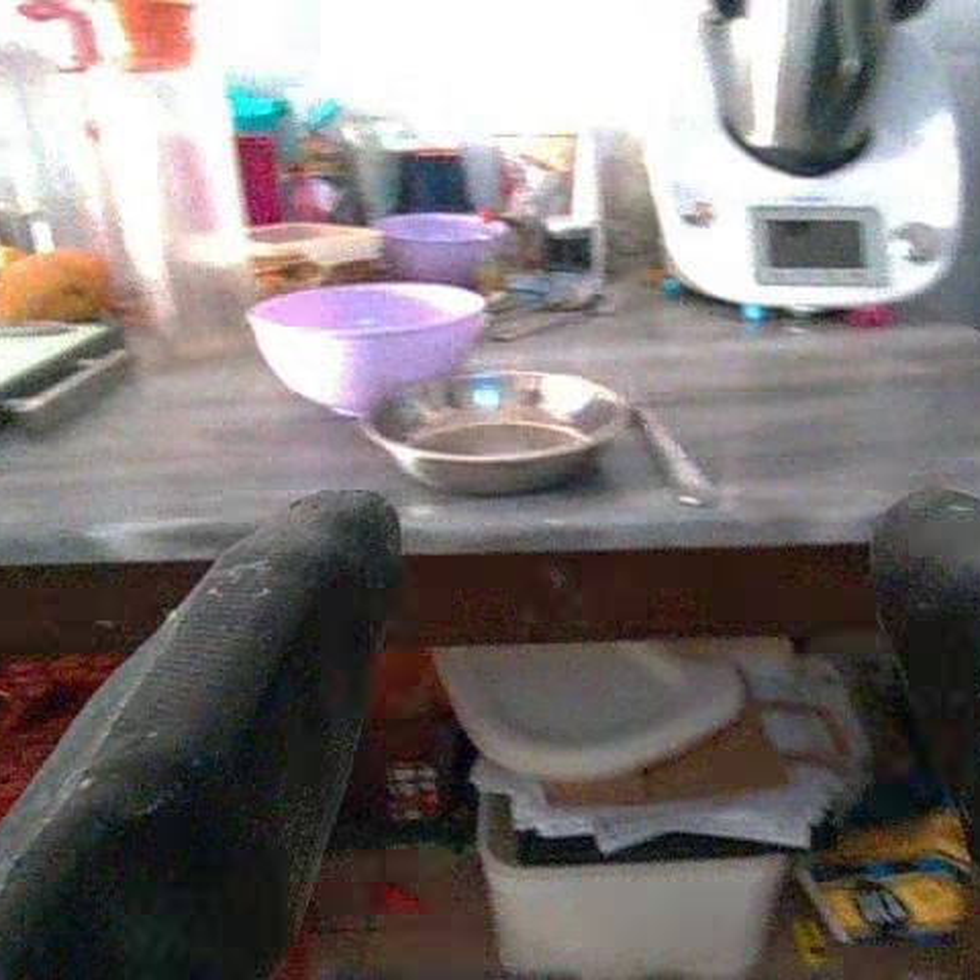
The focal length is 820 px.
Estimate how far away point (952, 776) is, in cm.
8.1
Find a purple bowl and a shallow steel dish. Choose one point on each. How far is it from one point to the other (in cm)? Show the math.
Purple bowl: at (344, 346), depth ≈ 45.2 cm
Shallow steel dish: at (488, 433), depth ≈ 46.9 cm
Offset in the image plane ≈ 9.2 cm
Depth offset = 46.9 − 45.2 = 1.7 cm
Total distance = √(offset in the image plane² + depth offset²) = √(9.2² + 1.7²) = 9.4 cm
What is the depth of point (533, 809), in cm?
79.9
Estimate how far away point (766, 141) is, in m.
0.783
